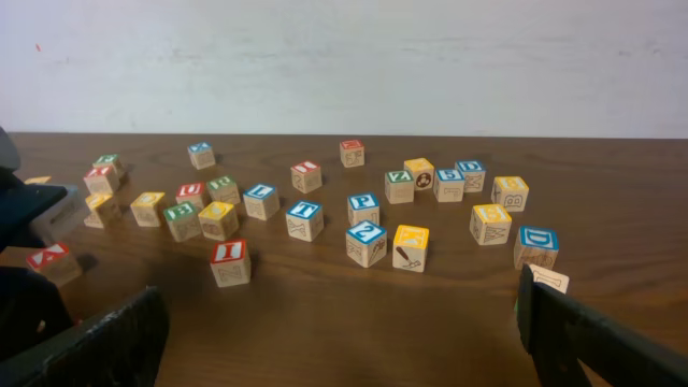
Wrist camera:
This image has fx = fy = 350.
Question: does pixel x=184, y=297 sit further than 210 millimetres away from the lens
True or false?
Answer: true

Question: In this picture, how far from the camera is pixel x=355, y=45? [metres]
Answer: about 0.553 metres

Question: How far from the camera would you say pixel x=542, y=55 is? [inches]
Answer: about 20.7 inches

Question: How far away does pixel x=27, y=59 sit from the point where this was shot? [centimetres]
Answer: about 64.7 centimetres

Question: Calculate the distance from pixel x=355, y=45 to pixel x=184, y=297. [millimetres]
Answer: about 437 millimetres

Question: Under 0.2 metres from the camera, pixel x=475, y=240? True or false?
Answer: false

